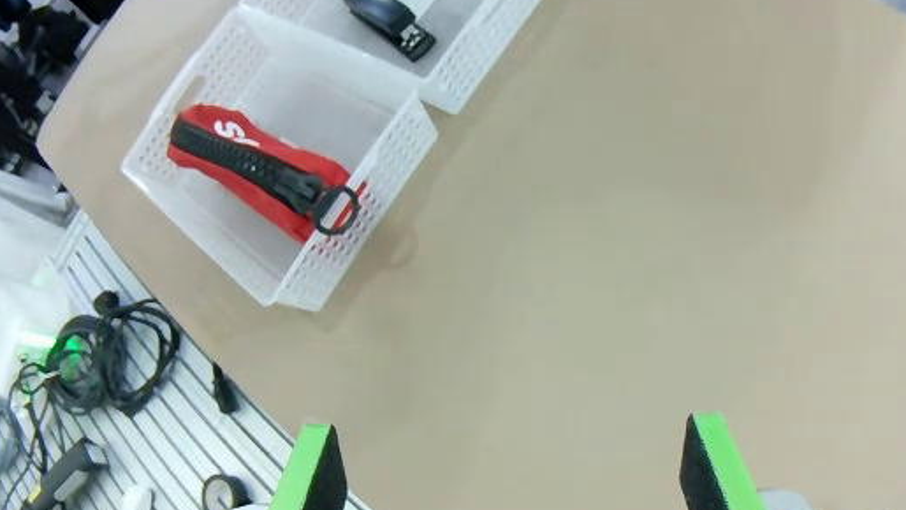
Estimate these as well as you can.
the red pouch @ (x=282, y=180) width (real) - 0.062 m
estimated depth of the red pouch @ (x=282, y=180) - 0.479 m
